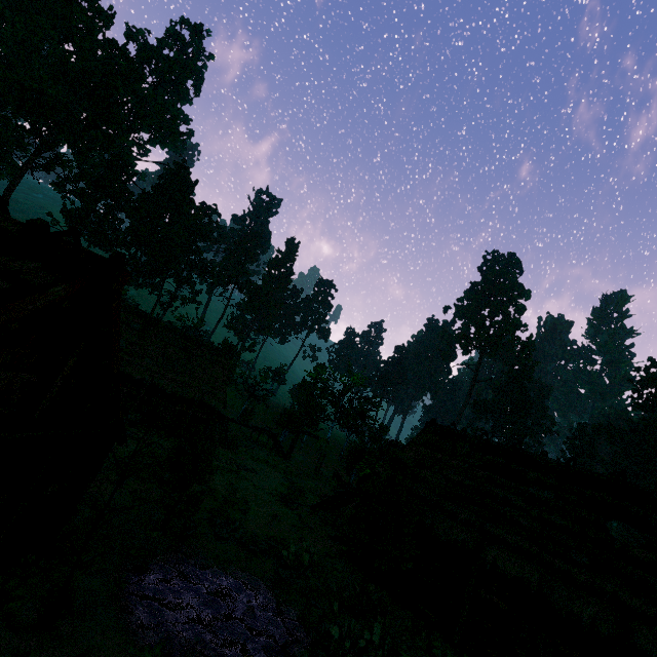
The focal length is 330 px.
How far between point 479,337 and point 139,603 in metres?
67.2

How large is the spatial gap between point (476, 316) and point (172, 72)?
75.1 metres

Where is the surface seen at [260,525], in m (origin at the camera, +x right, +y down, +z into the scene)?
(-3.48, 10.03, 16.77)

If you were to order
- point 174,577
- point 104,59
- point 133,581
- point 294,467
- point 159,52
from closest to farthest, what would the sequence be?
1. point 133,581
2. point 174,577
3. point 294,467
4. point 104,59
5. point 159,52

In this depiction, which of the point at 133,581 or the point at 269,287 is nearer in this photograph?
the point at 133,581

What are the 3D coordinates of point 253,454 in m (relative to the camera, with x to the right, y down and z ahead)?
(-6.86, 11.44, 29.88)

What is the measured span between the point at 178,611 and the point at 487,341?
2772 inches

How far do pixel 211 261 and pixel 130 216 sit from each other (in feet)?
69.7

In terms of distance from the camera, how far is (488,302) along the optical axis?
223 feet

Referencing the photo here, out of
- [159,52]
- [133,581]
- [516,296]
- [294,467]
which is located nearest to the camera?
[133,581]

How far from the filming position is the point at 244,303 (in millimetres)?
65625

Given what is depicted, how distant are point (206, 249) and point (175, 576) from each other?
239 feet

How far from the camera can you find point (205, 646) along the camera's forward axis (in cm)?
920

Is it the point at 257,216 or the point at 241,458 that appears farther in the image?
the point at 257,216

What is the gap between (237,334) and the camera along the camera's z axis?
65375mm

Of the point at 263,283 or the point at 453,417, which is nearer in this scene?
the point at 263,283

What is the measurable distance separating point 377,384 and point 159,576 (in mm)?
66507

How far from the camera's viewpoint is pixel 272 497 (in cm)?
2050

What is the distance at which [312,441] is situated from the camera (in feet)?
190

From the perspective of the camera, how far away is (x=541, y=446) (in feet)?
214

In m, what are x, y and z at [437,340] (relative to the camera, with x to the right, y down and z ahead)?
(26.60, 2.87, 79.94)

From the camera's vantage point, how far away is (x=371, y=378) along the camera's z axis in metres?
74.4

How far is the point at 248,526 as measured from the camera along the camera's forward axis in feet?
53.0
